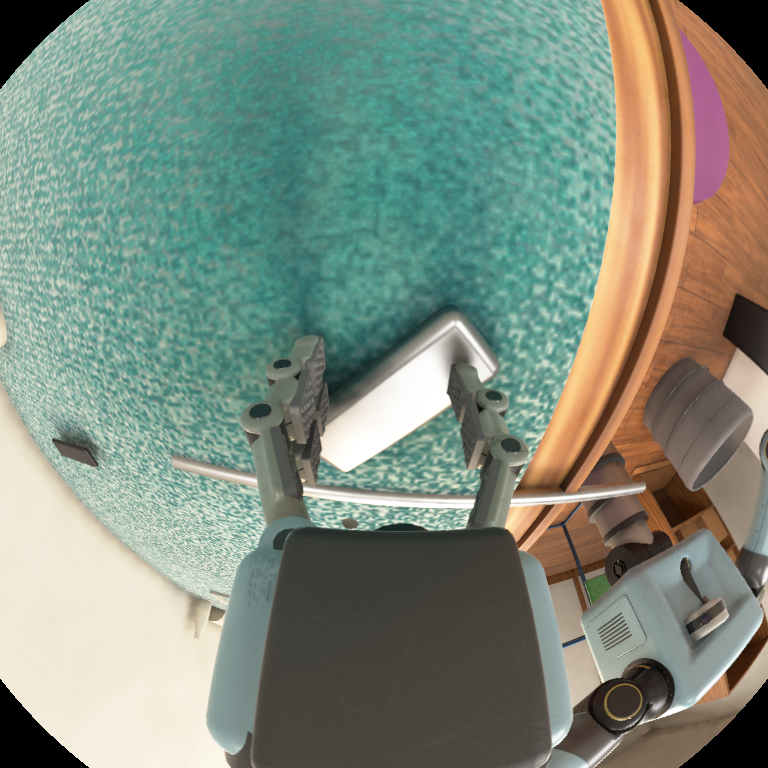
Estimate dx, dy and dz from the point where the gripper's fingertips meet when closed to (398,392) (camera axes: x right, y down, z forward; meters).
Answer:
(0.005, 0.005, 0.010)

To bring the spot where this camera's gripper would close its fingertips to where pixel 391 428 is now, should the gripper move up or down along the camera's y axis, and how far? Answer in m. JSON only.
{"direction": "down", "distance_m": 0.027}

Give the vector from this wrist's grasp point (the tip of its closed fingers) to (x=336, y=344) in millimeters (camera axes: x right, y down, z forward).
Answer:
(-28, -21, 9)

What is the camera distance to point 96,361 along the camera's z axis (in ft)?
0.504

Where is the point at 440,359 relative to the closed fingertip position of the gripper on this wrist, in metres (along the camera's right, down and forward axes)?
(0.026, -0.012, -0.001)

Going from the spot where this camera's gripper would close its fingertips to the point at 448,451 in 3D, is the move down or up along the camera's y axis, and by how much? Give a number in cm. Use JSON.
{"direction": "down", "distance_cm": 4.9}

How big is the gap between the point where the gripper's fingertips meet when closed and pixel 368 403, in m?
0.021

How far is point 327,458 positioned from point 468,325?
120 mm

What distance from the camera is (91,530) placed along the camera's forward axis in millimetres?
326

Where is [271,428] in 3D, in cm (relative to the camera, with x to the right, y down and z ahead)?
(-3.4, 1.4, 8.4)

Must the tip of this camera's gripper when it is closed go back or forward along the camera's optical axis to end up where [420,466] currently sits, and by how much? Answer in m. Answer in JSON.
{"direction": "forward", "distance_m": 0.066}

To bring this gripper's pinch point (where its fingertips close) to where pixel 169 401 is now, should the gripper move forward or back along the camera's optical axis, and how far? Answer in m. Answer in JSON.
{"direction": "forward", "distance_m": 0.030}

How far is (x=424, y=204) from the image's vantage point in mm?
115

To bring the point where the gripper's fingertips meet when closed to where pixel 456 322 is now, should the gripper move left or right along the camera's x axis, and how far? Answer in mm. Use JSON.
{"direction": "right", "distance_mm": 32}

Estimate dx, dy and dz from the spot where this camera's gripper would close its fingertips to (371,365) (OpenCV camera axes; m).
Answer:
(-0.009, -0.009, 0.013)

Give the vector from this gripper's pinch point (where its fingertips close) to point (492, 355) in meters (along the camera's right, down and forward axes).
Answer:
(0.055, -0.015, 0.002)

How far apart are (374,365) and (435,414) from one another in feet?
0.149

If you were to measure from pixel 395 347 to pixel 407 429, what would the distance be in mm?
51

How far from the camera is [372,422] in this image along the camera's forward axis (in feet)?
0.550

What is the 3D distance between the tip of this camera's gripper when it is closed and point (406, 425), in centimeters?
3.6
